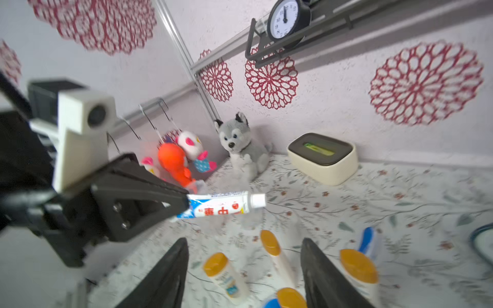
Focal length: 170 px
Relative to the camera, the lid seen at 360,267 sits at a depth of 0.204 m.
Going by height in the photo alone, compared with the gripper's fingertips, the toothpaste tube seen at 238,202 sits higher.
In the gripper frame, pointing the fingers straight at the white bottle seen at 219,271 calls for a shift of 0.043 m left and 0.214 m down.
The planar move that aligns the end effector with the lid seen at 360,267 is 0.137 m right and 0.120 m down.
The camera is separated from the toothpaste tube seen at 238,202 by 0.139 m.
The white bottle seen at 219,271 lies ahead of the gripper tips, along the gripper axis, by 0.114 m.
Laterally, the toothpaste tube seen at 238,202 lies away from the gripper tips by 0.005 m left.
